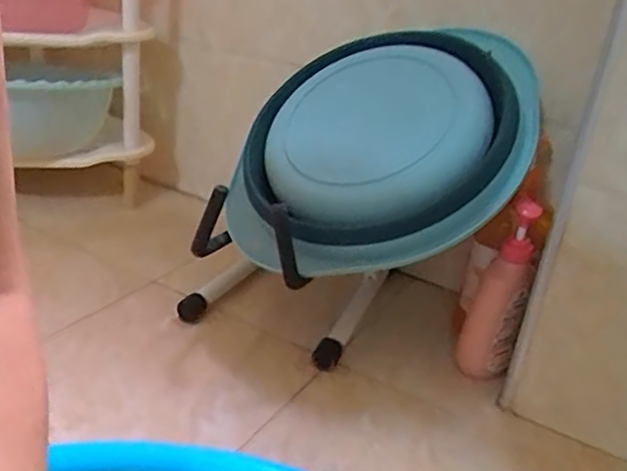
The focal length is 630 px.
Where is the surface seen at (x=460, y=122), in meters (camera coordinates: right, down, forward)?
(0.173, -0.133, 0.743)

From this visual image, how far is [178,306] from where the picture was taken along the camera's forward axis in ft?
2.750

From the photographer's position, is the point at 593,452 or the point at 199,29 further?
the point at 199,29

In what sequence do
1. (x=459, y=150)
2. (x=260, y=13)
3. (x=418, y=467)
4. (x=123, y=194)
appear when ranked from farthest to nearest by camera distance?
1. (x=123, y=194)
2. (x=260, y=13)
3. (x=459, y=150)
4. (x=418, y=467)

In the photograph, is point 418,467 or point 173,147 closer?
point 418,467

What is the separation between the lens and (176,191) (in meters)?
1.272

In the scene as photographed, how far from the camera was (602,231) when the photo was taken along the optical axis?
690 millimetres

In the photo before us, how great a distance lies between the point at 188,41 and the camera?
111.9 cm

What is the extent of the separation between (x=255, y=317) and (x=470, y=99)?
16.01 inches

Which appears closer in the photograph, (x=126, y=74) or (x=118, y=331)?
(x=118, y=331)

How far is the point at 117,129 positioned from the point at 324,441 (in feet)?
2.191

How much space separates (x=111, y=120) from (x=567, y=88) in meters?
0.745

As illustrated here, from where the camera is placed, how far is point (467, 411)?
73.1 centimetres

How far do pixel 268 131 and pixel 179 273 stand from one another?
27.6 cm

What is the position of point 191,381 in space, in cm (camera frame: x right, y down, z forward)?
(-14.0, 16.8, 72.6)

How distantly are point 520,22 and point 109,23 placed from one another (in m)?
0.621

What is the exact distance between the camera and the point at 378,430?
0.692 metres

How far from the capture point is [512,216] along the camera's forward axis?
0.791m

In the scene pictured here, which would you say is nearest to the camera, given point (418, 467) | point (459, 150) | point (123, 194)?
point (418, 467)

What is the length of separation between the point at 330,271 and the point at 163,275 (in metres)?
0.330

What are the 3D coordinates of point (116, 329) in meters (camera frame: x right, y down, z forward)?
(-0.250, 0.119, 0.803)

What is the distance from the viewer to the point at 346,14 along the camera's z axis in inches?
36.32

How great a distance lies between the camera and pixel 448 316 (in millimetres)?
909
